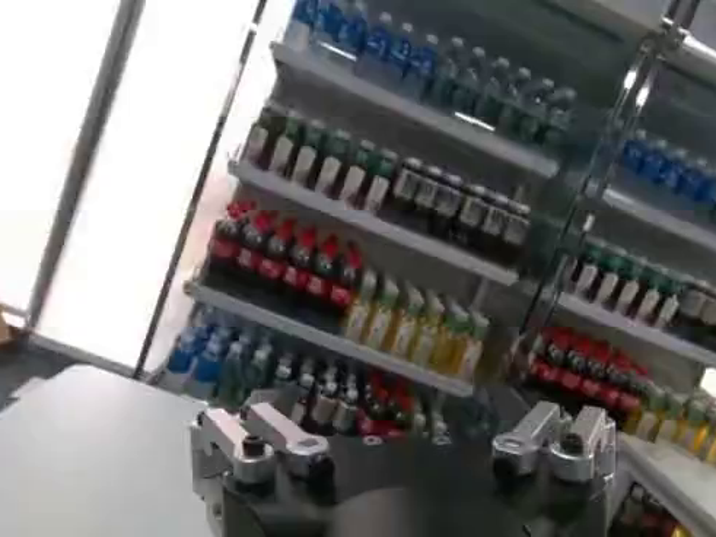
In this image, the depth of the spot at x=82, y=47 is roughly 188 cm.
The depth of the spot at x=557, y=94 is 144 cm.
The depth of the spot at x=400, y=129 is 161 cm.
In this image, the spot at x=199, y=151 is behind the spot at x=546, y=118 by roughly 52 cm.
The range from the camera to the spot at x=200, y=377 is 139 cm.
